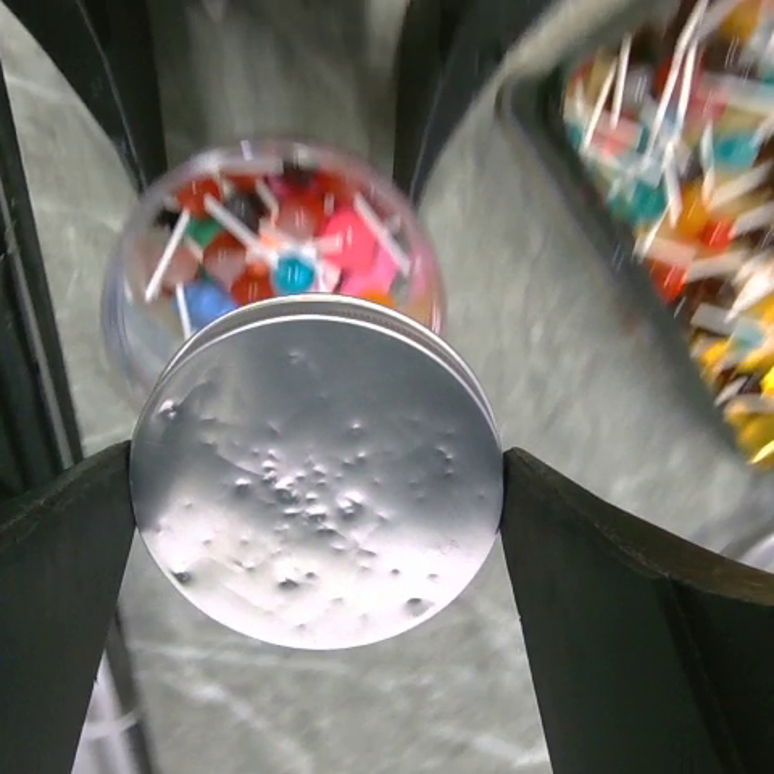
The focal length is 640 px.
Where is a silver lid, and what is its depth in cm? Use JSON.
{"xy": [316, 474], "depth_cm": 13.6}
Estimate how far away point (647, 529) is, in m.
0.094
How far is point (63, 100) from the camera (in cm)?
21.6
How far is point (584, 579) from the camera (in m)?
0.094
